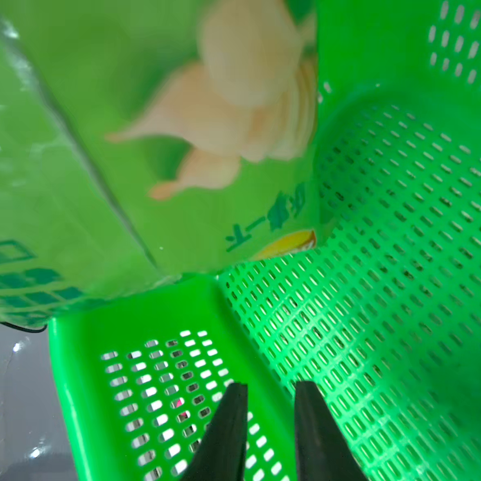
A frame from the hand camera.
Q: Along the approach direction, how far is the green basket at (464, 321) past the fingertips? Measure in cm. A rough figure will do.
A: I'd say 4 centimetres.
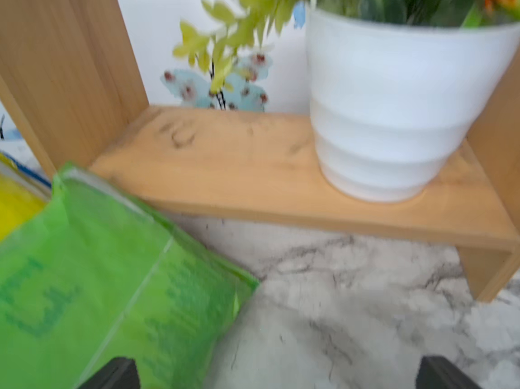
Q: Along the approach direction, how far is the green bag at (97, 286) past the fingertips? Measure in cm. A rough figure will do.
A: I'd say 7 centimetres.
